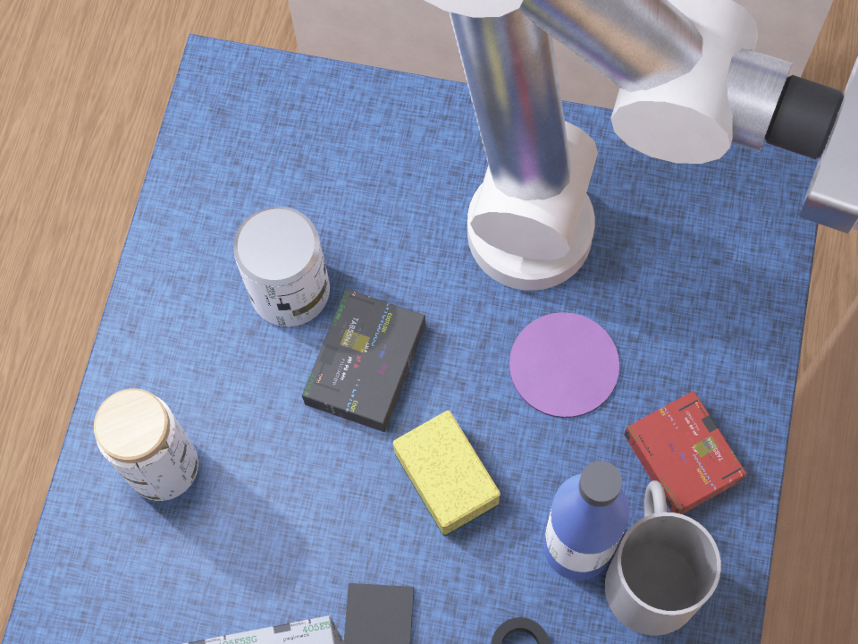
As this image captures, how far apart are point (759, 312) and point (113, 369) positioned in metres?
0.590

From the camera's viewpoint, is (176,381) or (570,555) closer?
(570,555)

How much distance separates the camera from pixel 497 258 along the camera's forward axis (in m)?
1.337

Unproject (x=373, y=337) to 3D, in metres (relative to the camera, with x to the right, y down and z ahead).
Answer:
(-0.050, 0.014, 1.319)

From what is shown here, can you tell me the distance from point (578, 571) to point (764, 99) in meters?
0.424

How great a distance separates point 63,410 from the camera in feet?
6.868

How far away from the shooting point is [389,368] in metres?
1.309

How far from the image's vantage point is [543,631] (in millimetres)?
1238

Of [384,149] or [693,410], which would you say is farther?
[384,149]

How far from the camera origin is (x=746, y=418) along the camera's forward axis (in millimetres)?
1316

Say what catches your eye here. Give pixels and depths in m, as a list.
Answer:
- can (282, 266): 1.258 m
- mug (661, 569): 1.268 m

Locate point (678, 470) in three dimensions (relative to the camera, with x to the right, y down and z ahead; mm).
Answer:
(215, 127, 1274)

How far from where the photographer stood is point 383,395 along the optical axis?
1.301m

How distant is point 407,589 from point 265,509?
144mm

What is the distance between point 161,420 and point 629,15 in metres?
0.487

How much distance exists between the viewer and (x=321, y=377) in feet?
4.291

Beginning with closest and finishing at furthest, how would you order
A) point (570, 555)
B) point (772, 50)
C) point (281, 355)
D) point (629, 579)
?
point (570, 555) < point (629, 579) < point (281, 355) < point (772, 50)

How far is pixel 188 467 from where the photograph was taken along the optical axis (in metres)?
1.270
